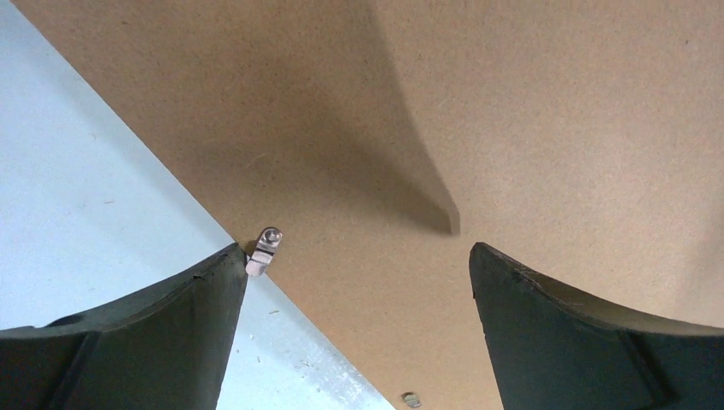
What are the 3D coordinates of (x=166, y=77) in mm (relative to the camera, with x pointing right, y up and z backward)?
(-60, 38, -109)

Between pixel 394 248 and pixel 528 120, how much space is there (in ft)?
0.23

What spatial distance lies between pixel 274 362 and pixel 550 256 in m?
0.21

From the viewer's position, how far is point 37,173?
19.2 centimetres

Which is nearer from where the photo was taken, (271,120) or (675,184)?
(271,120)

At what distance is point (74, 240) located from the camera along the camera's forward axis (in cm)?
20.5

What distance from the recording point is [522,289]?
0.326 feet

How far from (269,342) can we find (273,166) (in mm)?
189

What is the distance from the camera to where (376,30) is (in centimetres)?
10.9

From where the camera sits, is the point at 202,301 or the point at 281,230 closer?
the point at 202,301

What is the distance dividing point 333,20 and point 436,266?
0.11 m

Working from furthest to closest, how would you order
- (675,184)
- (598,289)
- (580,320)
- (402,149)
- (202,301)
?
1. (598,289)
2. (675,184)
3. (402,149)
4. (202,301)
5. (580,320)

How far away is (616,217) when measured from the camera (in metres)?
0.17

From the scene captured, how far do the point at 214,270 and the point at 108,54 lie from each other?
0.227ft

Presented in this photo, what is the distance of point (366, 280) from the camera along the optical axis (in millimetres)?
162

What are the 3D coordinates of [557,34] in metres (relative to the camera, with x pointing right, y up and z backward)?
(0.061, 0.054, -0.115)

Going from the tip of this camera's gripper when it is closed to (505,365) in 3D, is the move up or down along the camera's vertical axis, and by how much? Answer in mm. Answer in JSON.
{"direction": "down", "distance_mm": 30}

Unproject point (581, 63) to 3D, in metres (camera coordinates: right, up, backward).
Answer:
(0.073, 0.048, -0.122)

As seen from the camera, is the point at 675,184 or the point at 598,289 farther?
the point at 598,289

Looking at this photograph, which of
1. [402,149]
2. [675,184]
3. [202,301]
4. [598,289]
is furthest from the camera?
[598,289]

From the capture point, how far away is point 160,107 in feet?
0.37

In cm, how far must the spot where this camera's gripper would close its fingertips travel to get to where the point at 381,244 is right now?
0.9

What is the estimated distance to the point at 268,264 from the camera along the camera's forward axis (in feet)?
0.49

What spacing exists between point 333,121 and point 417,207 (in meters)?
0.05

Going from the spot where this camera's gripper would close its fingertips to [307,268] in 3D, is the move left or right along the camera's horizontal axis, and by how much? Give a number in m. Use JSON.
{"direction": "left", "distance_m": 0.022}

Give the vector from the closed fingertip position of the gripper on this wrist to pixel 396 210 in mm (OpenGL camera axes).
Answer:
(14, 17, 6)

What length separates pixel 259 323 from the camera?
0.27 metres
